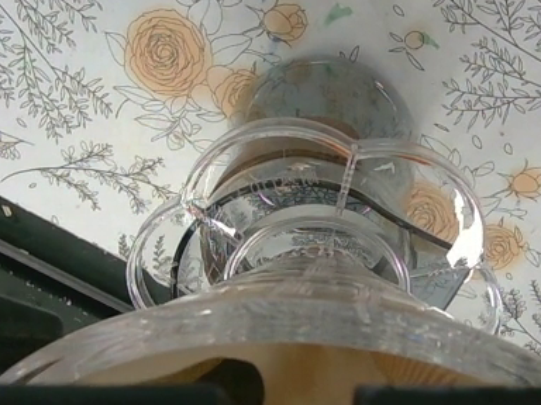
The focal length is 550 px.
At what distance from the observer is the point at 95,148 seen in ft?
0.93

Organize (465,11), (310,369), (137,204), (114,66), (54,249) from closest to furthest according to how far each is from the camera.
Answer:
(310,369) < (465,11) < (114,66) < (137,204) < (54,249)

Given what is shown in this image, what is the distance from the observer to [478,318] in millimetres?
295

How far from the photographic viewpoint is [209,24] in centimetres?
25.3

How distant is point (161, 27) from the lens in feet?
0.84

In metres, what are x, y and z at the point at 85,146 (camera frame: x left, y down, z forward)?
(0.092, -0.028, 0.285)

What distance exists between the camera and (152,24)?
25.6cm

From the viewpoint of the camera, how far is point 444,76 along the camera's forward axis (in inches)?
9.74

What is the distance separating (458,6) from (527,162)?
82 millimetres

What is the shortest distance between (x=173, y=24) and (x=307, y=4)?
0.06 metres

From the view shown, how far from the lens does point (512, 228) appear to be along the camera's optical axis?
27.3cm

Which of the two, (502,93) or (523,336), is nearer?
(502,93)

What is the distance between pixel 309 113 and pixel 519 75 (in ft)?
0.32

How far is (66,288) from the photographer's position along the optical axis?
0.33 m

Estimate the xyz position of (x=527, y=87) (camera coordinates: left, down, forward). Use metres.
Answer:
(-0.117, -0.053, 0.244)

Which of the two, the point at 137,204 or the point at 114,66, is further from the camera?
the point at 137,204

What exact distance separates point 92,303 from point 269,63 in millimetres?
176
